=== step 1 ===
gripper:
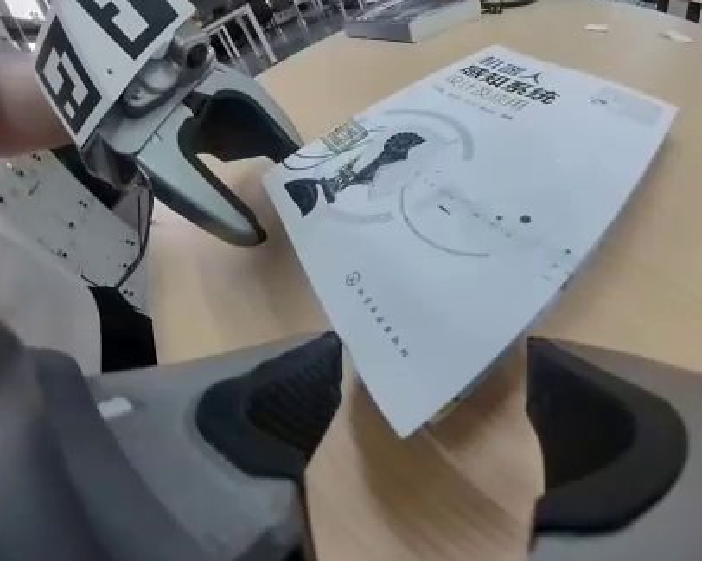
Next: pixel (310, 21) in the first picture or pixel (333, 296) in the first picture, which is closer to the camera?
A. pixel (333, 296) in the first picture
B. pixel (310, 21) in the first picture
A.
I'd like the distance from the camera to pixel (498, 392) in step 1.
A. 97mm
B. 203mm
A.
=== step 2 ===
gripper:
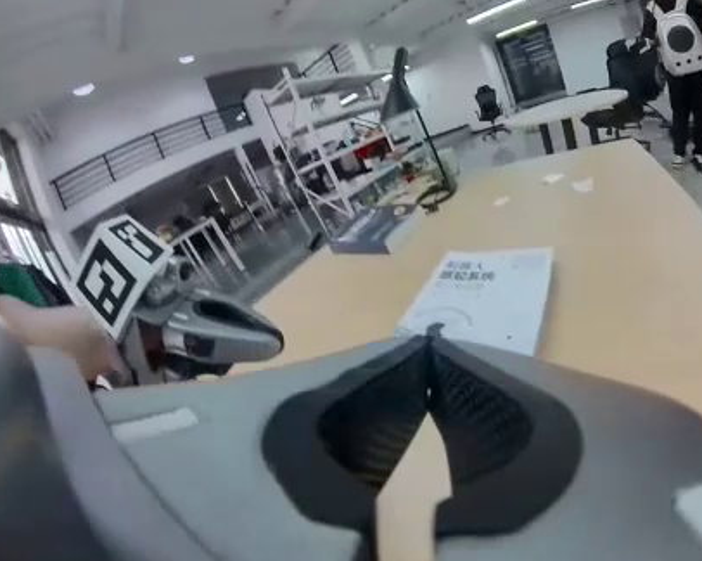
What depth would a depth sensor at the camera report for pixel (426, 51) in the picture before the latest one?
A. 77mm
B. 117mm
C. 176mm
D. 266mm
D.
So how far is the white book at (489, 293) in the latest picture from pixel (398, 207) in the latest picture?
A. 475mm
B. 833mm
A.
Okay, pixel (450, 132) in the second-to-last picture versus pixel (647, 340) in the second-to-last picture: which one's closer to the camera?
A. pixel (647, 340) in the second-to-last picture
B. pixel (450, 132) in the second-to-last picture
A.
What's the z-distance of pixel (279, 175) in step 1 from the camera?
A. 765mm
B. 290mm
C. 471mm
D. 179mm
D.
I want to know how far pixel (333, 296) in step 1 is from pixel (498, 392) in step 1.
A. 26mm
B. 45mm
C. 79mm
C.
